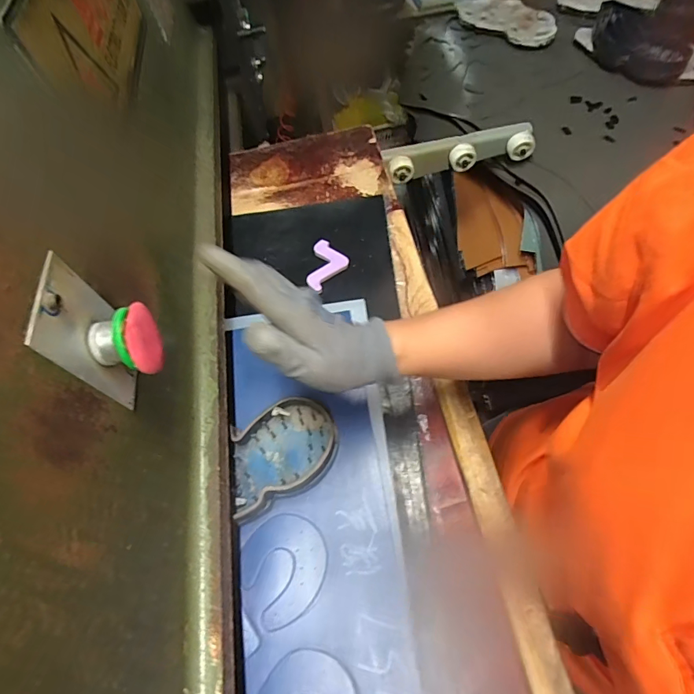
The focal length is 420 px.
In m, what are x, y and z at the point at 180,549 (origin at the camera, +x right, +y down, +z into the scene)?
(-0.122, 0.148, 0.303)

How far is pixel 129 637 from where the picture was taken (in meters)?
0.230

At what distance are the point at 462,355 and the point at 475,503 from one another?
151mm

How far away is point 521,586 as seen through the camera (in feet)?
1.187

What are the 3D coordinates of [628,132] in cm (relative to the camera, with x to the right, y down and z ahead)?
(51.2, -39.1, 75.5)

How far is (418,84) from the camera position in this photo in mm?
1031

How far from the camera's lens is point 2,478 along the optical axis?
0.175m

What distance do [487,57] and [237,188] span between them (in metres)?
0.671

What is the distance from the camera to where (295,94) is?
1.569 m

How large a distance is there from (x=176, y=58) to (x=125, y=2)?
149 millimetres

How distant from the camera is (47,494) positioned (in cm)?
19.6

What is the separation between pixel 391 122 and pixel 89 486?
1.768m

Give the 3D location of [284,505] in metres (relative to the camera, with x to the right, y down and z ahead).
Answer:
(-0.060, 0.152, 0.398)

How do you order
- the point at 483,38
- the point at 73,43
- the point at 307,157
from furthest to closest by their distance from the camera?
the point at 483,38 > the point at 307,157 > the point at 73,43

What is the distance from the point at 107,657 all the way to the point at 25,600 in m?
0.067

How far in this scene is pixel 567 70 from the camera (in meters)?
0.846

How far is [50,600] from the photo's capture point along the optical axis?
18.4cm

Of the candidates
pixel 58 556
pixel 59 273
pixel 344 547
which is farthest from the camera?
pixel 344 547

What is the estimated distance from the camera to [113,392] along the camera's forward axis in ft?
0.858

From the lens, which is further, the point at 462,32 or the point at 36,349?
the point at 462,32

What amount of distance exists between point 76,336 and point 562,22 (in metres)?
1.177

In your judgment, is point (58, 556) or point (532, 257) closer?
point (58, 556)

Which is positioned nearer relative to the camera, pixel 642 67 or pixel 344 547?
pixel 344 547
